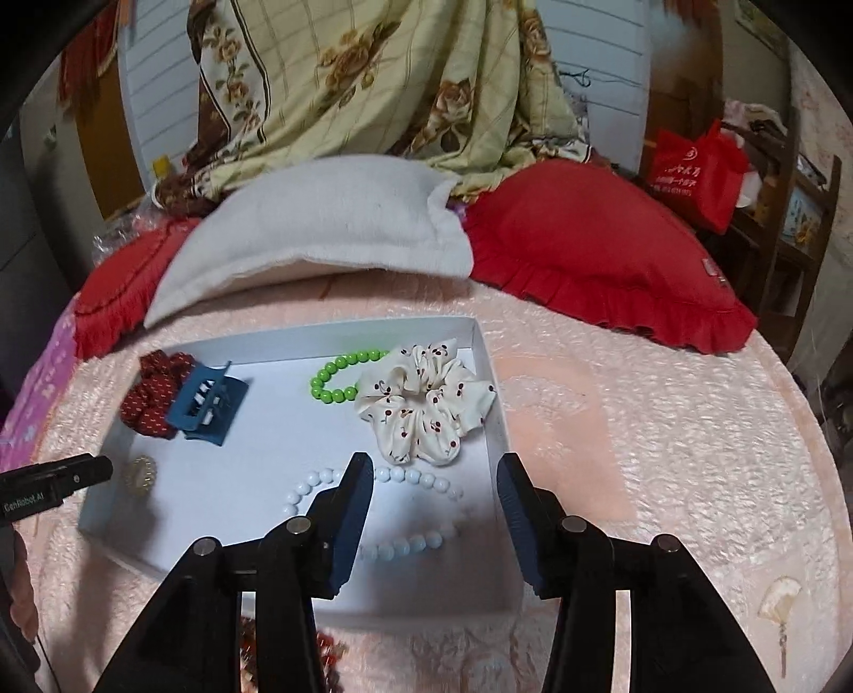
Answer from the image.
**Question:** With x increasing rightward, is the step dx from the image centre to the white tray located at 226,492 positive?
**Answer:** No

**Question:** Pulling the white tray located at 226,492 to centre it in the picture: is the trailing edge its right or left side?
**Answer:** Left

